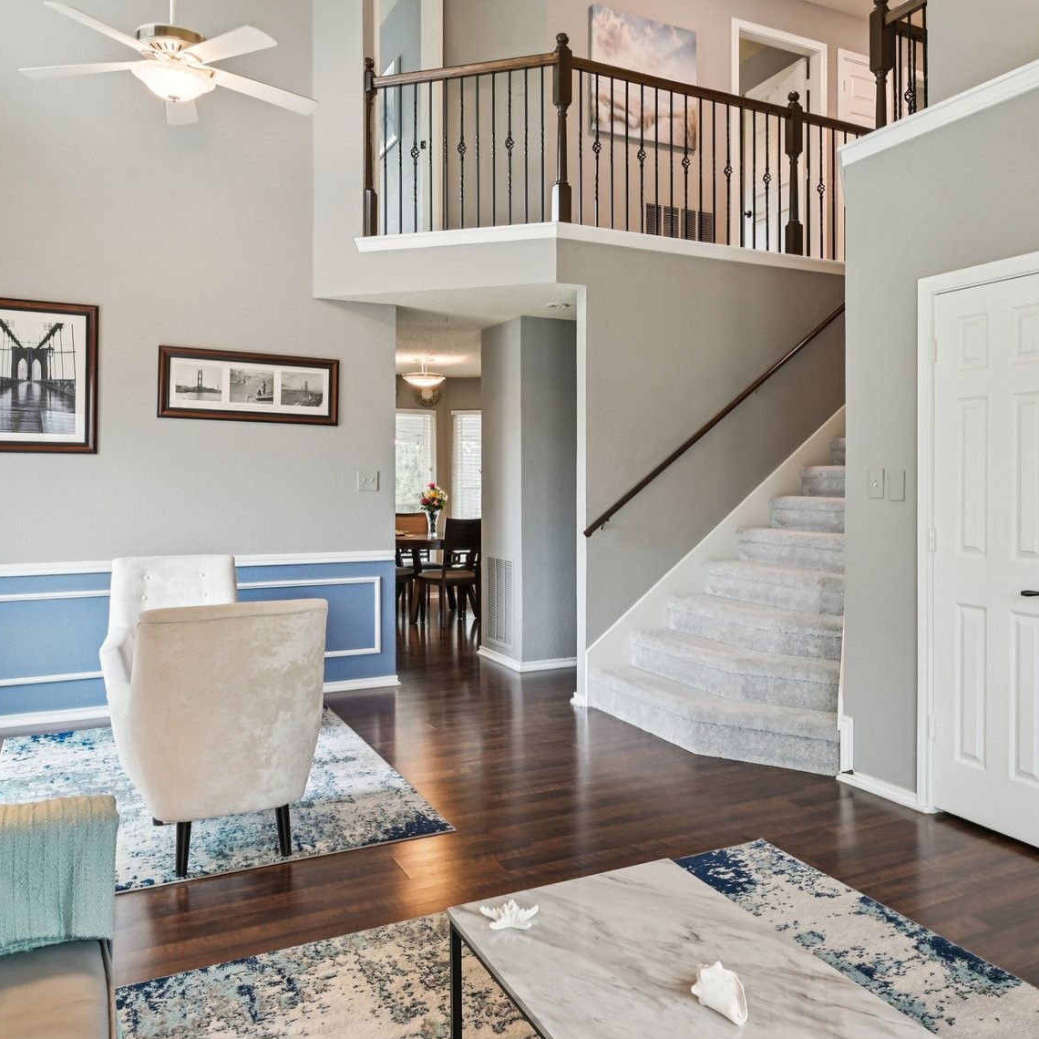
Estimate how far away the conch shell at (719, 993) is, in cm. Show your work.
Edges: (691, 986), (747, 1022)
Real size ≈ 11.5 cm
Apparent size = √((747 − 691)² + (1022 − 986)²) = 67 px
Focal length ≈ 930 px
Depth = focal length × real size / apparent size = 930 × 11.5 / 67 = 159.6 cm
